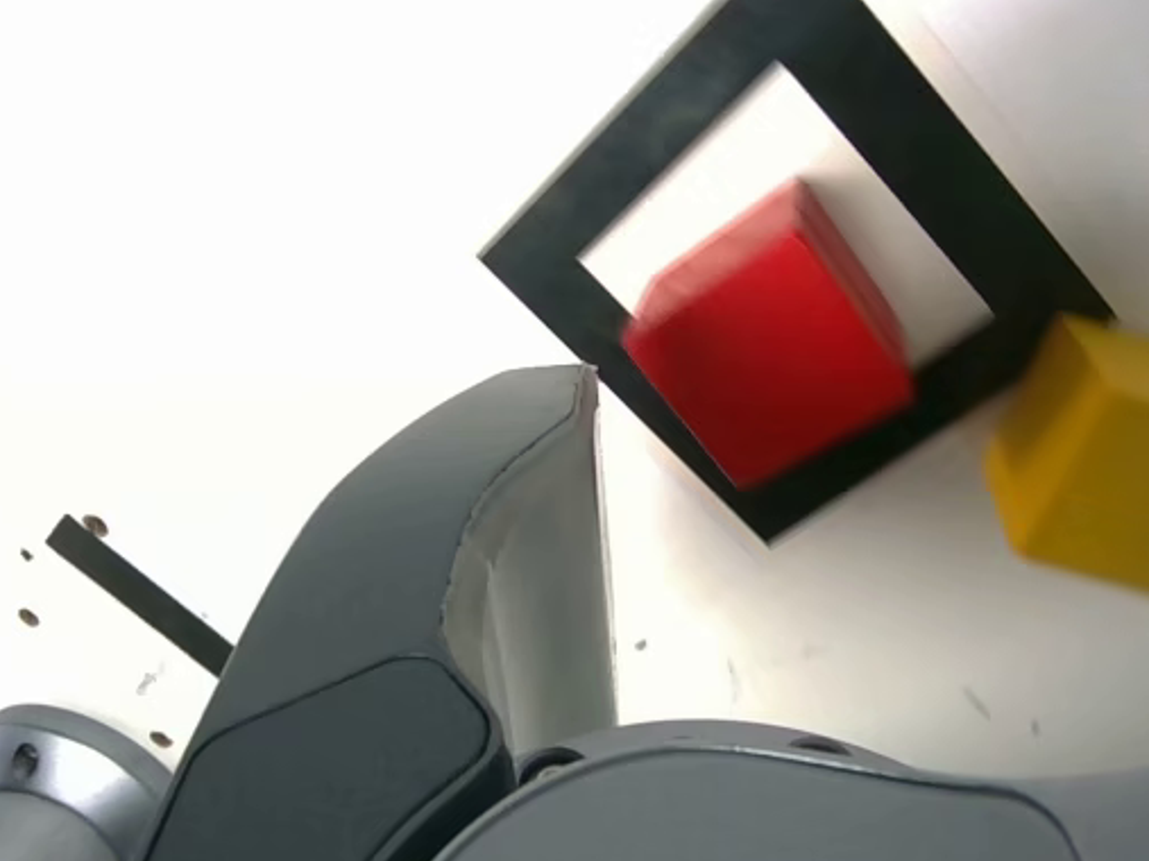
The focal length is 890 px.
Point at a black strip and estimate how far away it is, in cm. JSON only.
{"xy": [796, 14], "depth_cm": 17.4}
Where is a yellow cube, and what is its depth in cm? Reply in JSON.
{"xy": [1147, 465], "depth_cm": 16.2}
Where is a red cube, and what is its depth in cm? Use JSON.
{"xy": [764, 336], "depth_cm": 16.6}
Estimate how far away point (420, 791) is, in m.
0.065
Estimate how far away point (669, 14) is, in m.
0.179
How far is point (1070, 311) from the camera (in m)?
0.190
